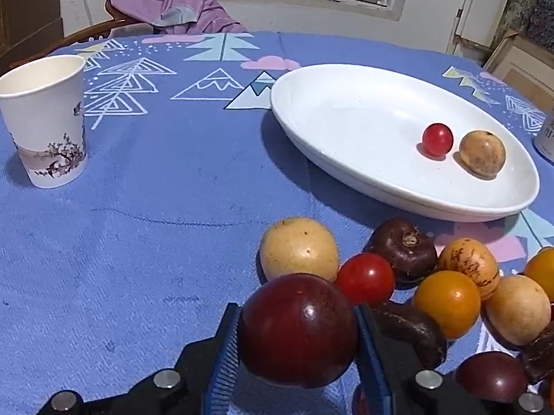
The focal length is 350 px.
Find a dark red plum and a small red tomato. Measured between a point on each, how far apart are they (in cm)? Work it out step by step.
Dark red plum: pixel (299, 331), depth ≈ 9.6 cm
Small red tomato: pixel (437, 139), depth ≈ 28.2 cm
Offset across the image ≈ 16.2 cm
Depth offset = 28.2 − 9.6 = 18.6 cm
Distance = √(offset across the image² + depth offset²) = √(16.2² + 18.6²) = 24.7 cm
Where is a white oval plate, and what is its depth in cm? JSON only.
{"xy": [359, 121], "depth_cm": 32.6}
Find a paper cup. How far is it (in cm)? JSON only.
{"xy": [44, 121], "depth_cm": 17.5}
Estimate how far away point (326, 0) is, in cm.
117.5
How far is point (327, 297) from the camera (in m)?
0.103
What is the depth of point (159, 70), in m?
0.375
